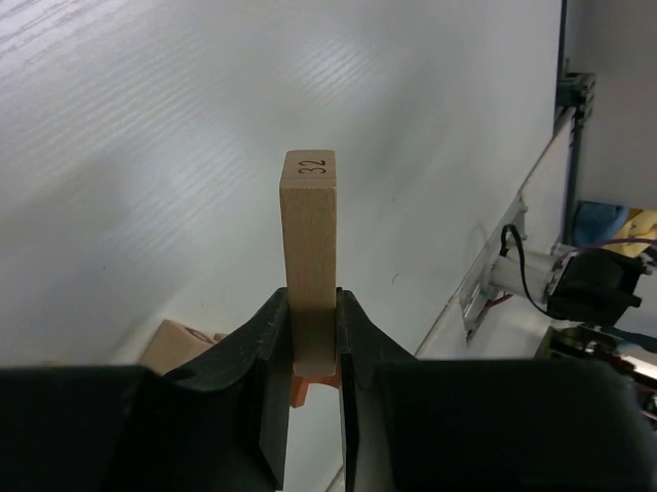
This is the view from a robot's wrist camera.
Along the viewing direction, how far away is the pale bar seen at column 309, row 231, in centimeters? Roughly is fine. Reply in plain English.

11 cm.

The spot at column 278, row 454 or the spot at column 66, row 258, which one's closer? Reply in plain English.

The spot at column 278, row 454 is nearer.

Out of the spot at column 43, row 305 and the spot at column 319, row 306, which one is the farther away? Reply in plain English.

The spot at column 43, row 305 is further.

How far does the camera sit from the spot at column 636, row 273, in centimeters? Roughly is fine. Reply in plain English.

The spot at column 636, row 273 sits about 45 cm away.

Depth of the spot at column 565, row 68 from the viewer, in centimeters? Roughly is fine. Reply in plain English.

About 73 cm from the camera.

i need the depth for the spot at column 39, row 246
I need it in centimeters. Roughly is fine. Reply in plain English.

16 cm.

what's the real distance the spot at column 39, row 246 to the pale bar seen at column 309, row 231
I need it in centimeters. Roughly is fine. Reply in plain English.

Just about 12 cm.

